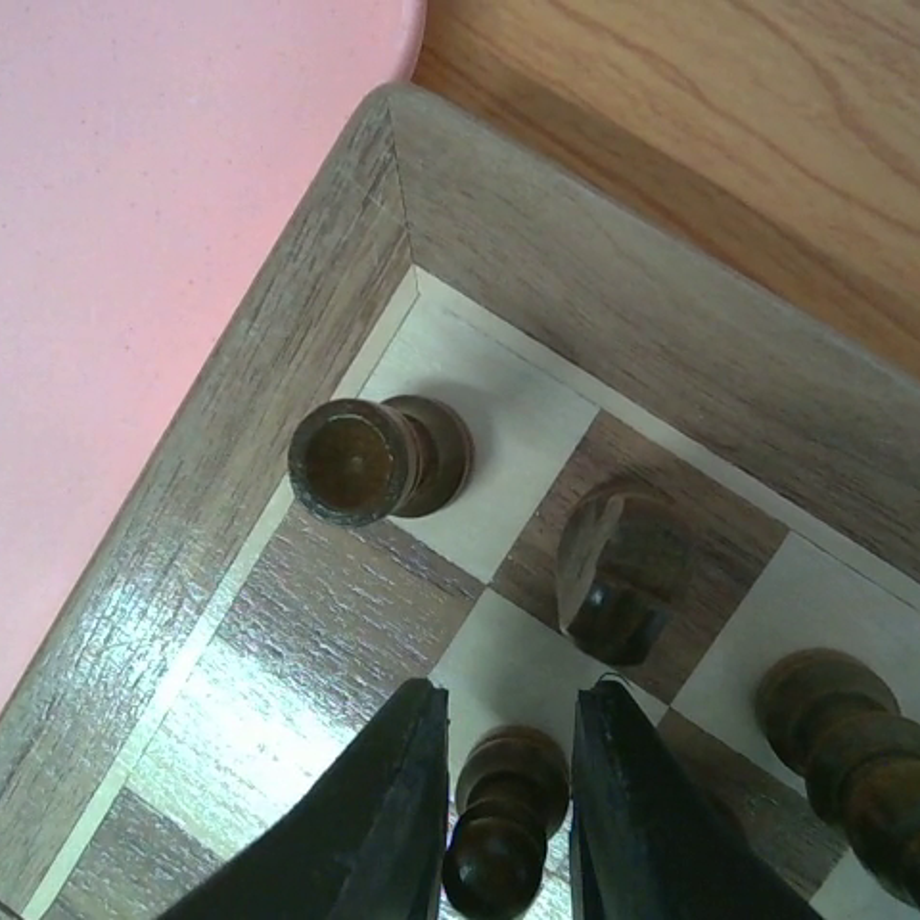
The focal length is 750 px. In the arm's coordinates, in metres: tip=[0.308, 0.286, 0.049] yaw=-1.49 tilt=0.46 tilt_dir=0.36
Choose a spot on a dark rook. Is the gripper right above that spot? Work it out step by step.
Dark rook: pixel (365, 460)
Going straight down, the gripper lands at: (528, 695)
Offset right in the picture ≈ -0.013 m
Offset up in the picture ≈ 0.034 m
Picture right, in the arm's axes = (cos(yaw), sin(yaw)) = (cos(-1.49), sin(-1.49)) = (0.081, -0.997)
Picture up, in the arm's axes = (-sin(yaw), cos(yaw)) = (0.997, 0.081)
Move = offset right × picture right + offset up × picture up = -0.013 × (0.081, -0.997) + 0.034 × (0.997, 0.081) = (0.033, 0.016) m
New position = tip + move = (0.308, 0.286) + (0.033, 0.016) = (0.341, 0.302) m
Length of the move = √(0.033² + 0.016²) = 0.037 m
Lined up (within 0.02 m)? 0.037 ≥ 0.02, so no
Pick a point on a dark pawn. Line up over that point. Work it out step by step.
Dark pawn: pixel (505, 825)
Going straight down, the gripper lands at: (528, 695)
Offset right in the picture ≈ 0.000 m
Offset up in the picture ≈ -0.008 m
Picture right, in the arm's axes = (cos(yaw), sin(yaw)) = (cos(-1.49), sin(-1.49)) = (0.081, -0.997)
Picture up, in the arm's axes = (-sin(yaw), cos(yaw)) = (0.997, 0.081)
Move = offset right × picture right + offset up × picture up = 0.000 × (0.081, -0.997) + (-0.008) × (0.997, 0.081) = (-0.008, -0.001) m
New position = tip + move = (0.308, 0.286) + (-0.008, -0.001) = (0.300, 0.285) m
Length of the move = √((-0.008)² + (-0.001)²) = 0.008 m
Lined up to begin with (within 0.02 m)? 0.008 < 0.02, so yes
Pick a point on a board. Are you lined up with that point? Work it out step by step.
Board: pixel (545, 307)
Going straight down, the gripper lands at: (528, 695)
Offset right in the picture ≈ 0.002 m
Offset up in the picture ≈ 0.055 m
Picture right, in the arm's axes = (cos(yaw), sin(yaw)) = (cos(-1.49), sin(-1.49)) = (0.081, -0.997)
Picture up, in the arm's axes = (-sin(yaw), cos(yaw)) = (0.997, 0.081)
Move = offset right × picture right + offset up × picture up = 0.002 × (0.081, -0.997) + 0.055 × (0.997, 0.081) = (0.055, 0.002) m
New position = tip + move = (0.308, 0.286) + (0.055, 0.002) = (0.363, 0.288) m
Length of the move = √(0.055² + 0.002²) = 0.055 m
Lined up (within 0.02 m)? 0.055 ≥ 0.02, so no
